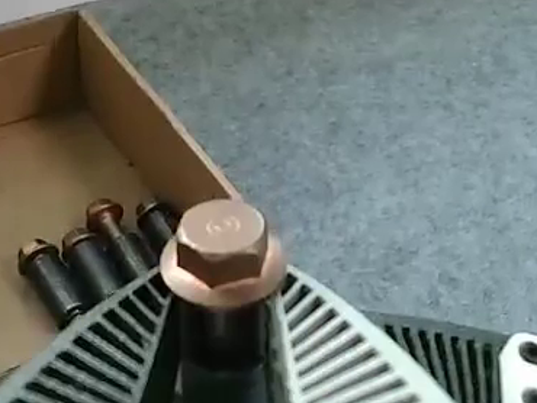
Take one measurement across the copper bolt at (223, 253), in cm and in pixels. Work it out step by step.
Actual span: about 1.9 cm
Endpoints: (223, 200), (223, 308)
Span in the image = 308 - 200 = 108 px
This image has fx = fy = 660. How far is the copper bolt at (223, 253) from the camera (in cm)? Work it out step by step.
Distance = focal length * actual span / span in the image = 660 * 1.9 / 108 = 11.6 cm
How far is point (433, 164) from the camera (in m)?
0.396
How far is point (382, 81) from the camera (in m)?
0.441
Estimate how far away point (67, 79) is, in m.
0.402
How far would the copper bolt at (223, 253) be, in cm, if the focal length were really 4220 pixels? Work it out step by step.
Distance = focal length * actual span / span in the image = 4220 * 1.9 / 108 = 74.2 cm
